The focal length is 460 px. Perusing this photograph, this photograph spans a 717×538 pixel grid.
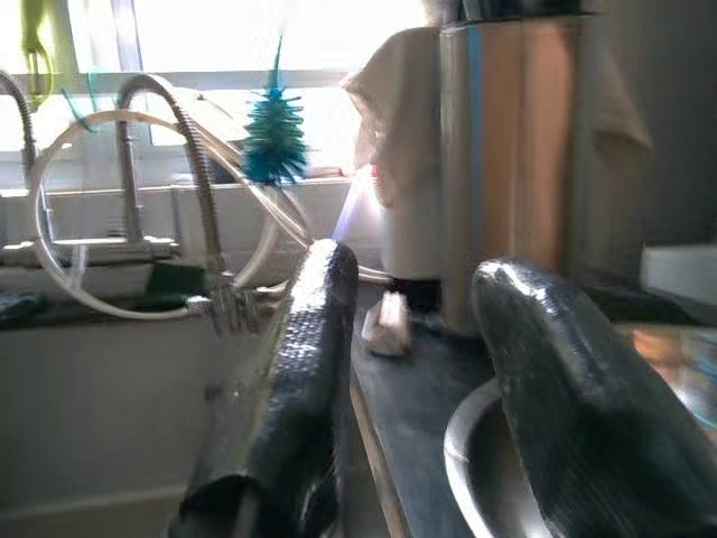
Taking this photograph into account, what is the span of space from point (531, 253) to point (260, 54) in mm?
440

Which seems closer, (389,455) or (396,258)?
(389,455)

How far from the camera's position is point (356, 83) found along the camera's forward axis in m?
0.430

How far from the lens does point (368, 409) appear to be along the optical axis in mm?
272

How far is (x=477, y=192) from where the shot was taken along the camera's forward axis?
33.3cm

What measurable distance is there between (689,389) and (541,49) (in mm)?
232

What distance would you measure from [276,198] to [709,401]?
37.0 cm

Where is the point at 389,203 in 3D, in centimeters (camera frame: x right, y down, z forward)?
(2.9, -5.6, 42.8)

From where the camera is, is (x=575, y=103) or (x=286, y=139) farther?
(x=286, y=139)

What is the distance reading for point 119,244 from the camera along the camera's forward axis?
48.1 centimetres

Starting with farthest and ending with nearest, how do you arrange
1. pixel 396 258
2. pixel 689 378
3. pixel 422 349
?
pixel 396 258 → pixel 422 349 → pixel 689 378

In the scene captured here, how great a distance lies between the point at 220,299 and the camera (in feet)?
1.235

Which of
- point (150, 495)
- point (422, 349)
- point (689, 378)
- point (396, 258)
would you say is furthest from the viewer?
point (150, 495)

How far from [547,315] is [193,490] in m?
0.055

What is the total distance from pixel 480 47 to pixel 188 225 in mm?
364

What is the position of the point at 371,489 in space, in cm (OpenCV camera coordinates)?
(0.6, 11.2, 21.8)

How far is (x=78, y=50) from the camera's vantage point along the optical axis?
1.628 feet

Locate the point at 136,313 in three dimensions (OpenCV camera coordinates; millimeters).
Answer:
(-236, 55, 470)

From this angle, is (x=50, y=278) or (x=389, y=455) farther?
(x=50, y=278)

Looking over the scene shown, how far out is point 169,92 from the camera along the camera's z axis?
1.346 feet

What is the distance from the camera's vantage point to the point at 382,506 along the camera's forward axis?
0.197 meters

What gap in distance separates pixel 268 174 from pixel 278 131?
0.126ft

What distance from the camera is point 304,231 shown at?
0.452 m
